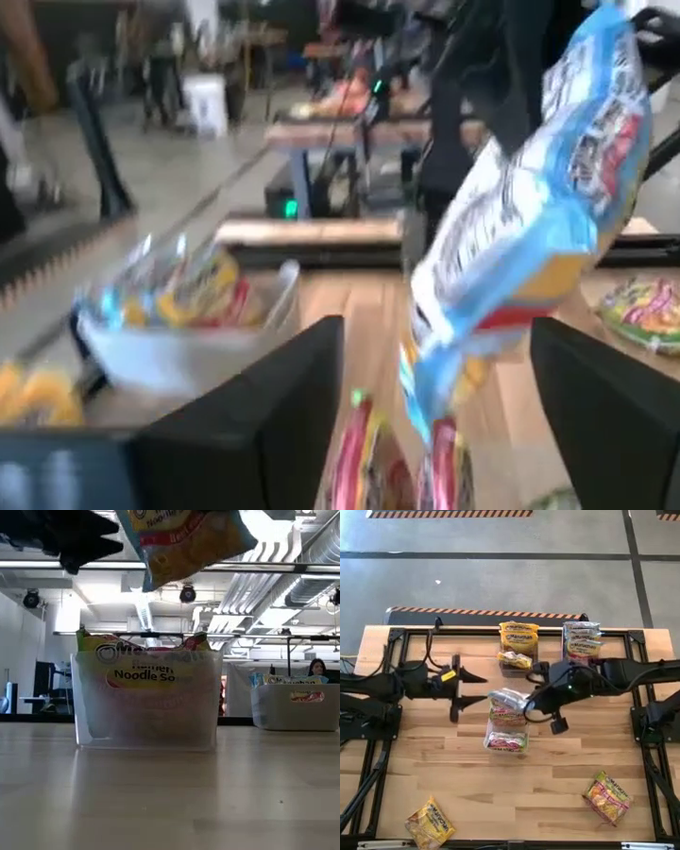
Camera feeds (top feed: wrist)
How far left or right, up or down, and forward or back must the fingertips move to reach the held packet @ (527, 241)?
[A] left: 2.3 centimeters; up: 1.8 centimeters; forward: 2.0 centimeters [B] right: 2.3 centimeters; up: 1.8 centimeters; forward: 2.0 centimeters
B
